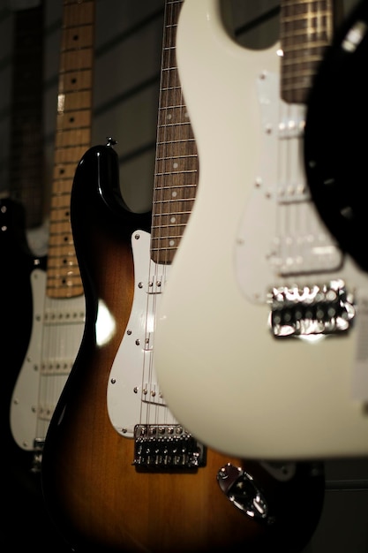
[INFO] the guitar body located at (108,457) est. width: 0.30 meters
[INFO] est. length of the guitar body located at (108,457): 0.43 meters
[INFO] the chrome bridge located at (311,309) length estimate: 0.08 meters
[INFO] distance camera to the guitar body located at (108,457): 1.27 meters
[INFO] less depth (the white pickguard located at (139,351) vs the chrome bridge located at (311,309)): The chrome bridge
